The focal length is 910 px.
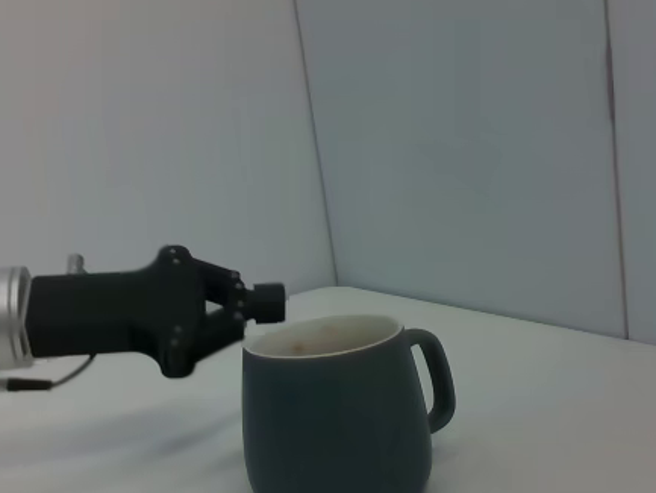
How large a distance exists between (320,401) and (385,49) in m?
0.50

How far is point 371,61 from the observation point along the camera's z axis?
86.5cm

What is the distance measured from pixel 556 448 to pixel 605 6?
307mm

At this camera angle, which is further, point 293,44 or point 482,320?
point 293,44

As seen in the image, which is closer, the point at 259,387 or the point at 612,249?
the point at 259,387

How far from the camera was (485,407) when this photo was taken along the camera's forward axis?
0.56 m

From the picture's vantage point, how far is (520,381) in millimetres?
603

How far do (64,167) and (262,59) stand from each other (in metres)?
0.23

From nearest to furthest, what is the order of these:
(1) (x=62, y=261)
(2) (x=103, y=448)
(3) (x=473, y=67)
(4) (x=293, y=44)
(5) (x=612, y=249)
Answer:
(2) (x=103, y=448)
(5) (x=612, y=249)
(3) (x=473, y=67)
(1) (x=62, y=261)
(4) (x=293, y=44)

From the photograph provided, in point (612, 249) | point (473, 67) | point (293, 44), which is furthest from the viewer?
point (293, 44)

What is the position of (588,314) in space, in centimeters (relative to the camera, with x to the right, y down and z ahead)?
(19.5, 5.1, 68.9)

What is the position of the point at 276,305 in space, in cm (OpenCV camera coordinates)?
(-3.0, 3.5, 53.8)

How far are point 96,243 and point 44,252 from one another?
48 mm

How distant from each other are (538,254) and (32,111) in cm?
46.0

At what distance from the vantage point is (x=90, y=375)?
750mm

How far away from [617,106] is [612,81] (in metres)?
0.02

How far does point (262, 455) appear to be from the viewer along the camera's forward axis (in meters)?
0.43

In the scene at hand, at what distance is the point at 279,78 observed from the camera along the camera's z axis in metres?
0.96

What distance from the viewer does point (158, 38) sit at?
88.8 cm

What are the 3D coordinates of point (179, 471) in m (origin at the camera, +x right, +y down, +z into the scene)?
(-0.085, 0.129, 0.523)

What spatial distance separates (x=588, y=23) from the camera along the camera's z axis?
0.64m

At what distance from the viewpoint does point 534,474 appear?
18.20 inches

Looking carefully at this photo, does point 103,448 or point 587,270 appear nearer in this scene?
point 103,448
